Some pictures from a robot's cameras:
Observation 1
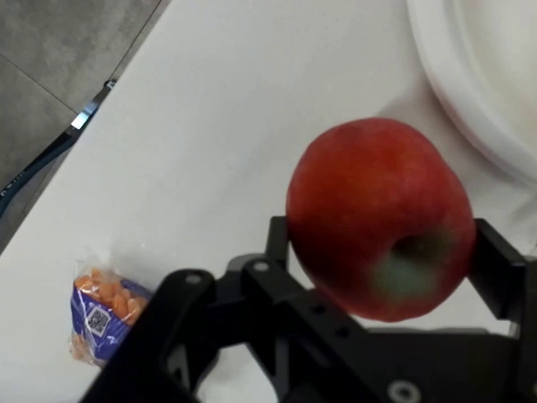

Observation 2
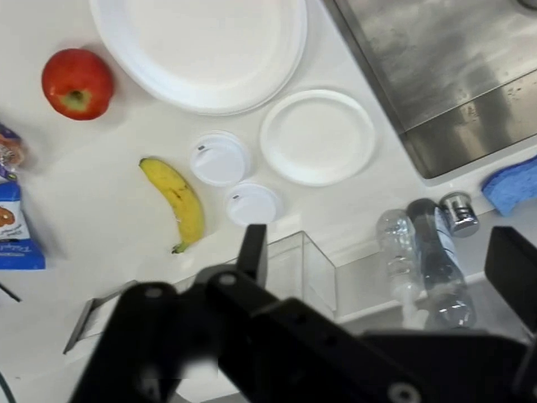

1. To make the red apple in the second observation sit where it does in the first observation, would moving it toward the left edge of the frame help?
no
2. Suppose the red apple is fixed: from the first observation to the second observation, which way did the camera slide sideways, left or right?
right
